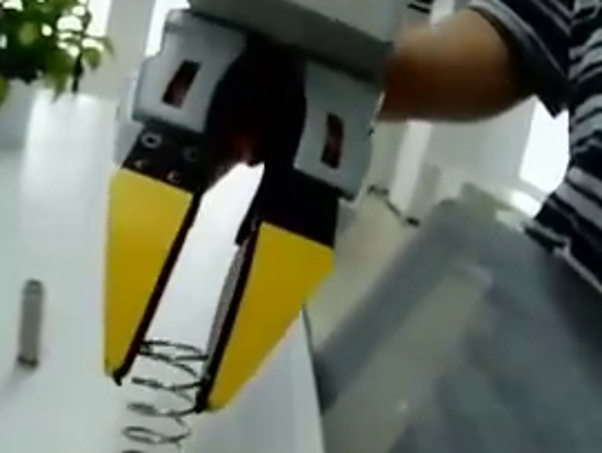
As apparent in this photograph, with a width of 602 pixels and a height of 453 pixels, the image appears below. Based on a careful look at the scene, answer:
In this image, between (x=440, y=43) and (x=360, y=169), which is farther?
(x=440, y=43)

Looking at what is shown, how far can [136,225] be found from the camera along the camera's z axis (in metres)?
0.105

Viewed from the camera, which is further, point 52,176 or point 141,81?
point 52,176

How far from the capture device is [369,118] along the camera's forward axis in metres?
0.166

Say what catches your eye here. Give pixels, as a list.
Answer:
- spring (158, 427)

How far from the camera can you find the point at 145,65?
0.463 ft

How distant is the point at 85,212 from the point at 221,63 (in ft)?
1.417

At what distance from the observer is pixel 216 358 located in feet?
0.326

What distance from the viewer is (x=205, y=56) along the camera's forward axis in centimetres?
15.2

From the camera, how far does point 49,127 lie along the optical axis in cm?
98.0

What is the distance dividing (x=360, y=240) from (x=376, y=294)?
3.327 meters

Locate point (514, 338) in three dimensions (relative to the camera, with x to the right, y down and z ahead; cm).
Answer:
(13.5, 6.3, 26.3)

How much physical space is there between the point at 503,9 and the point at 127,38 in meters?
4.972

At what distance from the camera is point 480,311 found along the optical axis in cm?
30.0

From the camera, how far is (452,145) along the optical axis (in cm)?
448.3

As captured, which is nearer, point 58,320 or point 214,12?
point 214,12

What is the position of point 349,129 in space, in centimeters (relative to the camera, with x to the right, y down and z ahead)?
(1.8, -3.2, 15.7)

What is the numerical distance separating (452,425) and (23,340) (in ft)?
0.885
